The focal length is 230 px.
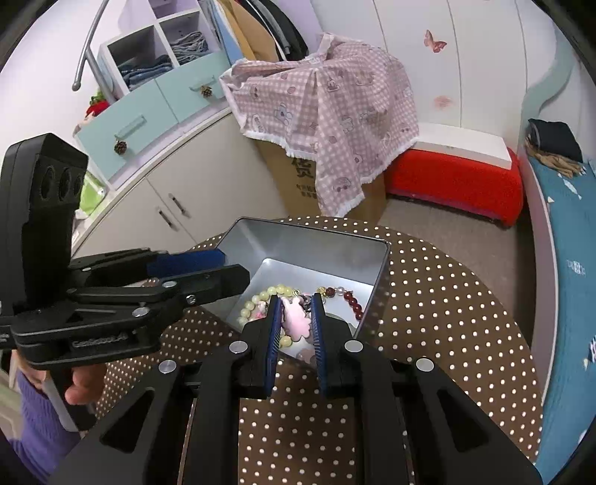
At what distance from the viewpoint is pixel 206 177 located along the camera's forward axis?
84.9 cm

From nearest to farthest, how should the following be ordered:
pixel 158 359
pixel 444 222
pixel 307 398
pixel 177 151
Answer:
1. pixel 307 398
2. pixel 158 359
3. pixel 177 151
4. pixel 444 222

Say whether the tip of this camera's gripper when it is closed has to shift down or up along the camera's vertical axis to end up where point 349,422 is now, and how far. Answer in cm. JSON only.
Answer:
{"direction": "down", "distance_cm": 9.1}

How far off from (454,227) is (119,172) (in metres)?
1.54

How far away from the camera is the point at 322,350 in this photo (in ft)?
0.26

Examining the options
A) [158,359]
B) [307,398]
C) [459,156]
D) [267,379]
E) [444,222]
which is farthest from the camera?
[444,222]

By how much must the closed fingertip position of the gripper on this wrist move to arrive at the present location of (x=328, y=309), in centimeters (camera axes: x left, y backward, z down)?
(-3.0, -6.9, 1.8)

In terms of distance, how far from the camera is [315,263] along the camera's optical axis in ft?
0.70

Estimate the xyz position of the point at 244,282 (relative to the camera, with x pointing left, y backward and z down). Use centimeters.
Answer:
(2.9, -13.3, 2.0)

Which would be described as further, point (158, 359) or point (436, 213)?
point (436, 213)

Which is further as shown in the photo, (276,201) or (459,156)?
(276,201)

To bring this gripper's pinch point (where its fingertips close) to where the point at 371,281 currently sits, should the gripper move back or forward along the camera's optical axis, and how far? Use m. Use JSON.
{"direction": "forward", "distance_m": 0.061}

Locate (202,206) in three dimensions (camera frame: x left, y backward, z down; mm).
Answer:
(370, -873, -172)

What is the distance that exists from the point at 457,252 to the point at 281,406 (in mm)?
1094

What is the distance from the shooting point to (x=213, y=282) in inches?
4.61

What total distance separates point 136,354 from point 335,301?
16.6cm

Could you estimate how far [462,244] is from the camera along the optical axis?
0.91 meters

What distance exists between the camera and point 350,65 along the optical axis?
1.967 feet

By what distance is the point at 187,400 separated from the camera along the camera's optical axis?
2.45 inches

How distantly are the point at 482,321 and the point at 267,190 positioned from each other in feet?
3.59

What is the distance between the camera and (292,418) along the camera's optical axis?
0.14 metres

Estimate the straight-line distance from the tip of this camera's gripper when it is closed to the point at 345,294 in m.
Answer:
0.08

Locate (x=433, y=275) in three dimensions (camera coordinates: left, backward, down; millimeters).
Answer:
(-128, -183, 25)

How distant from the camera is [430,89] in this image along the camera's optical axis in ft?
2.81

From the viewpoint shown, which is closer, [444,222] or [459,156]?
[459,156]

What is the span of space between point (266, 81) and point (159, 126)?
1.477ft

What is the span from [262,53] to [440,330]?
1.21 meters
